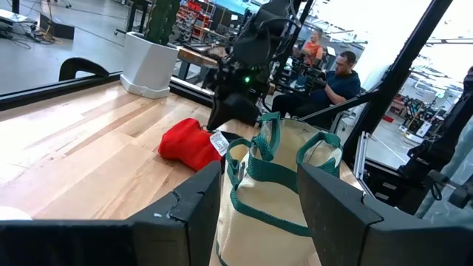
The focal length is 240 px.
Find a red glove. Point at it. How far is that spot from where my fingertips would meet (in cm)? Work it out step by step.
Where the fingertips would meet: pixel (260, 176), depth: about 11.0 cm
Red glove: pixel (186, 146), depth: about 39.6 cm
Forward = object depth - fingertip depth = 39.6 - 11.0 = 28.6 cm
Right of the fingertips: about -9.5 cm
Down from the fingertips: about 0.0 cm
Distance = sqrt(forward^2 + right^2 + down^2) = sqrt(28.6^2 + (-9.5)^2 + 0.0^2) = 30.1 cm
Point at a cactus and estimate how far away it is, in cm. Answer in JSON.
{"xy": [158, 25], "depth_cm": 59.4}
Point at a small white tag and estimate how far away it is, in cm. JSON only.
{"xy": [219, 141], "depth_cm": 39.2}
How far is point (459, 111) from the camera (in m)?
0.71
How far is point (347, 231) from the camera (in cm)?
6.6
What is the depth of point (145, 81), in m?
0.62
